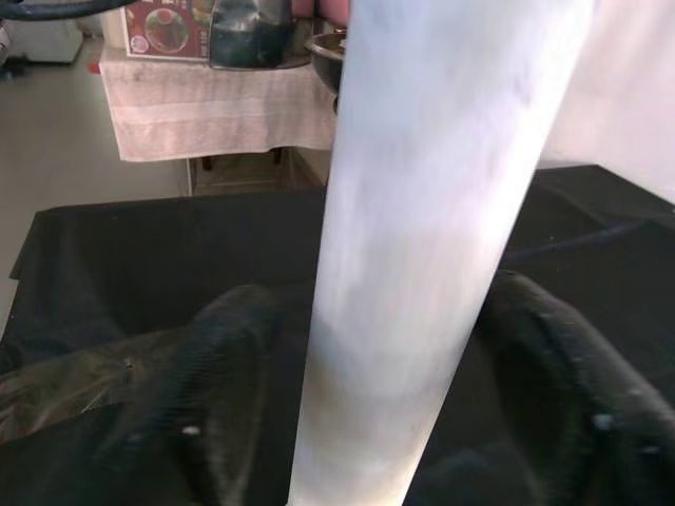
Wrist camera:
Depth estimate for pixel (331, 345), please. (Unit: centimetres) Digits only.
8.6
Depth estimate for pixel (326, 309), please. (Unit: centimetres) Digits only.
8.5
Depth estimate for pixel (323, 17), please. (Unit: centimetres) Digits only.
79.2
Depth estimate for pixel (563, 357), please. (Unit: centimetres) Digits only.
6.5
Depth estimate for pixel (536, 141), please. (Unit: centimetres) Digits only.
6.5
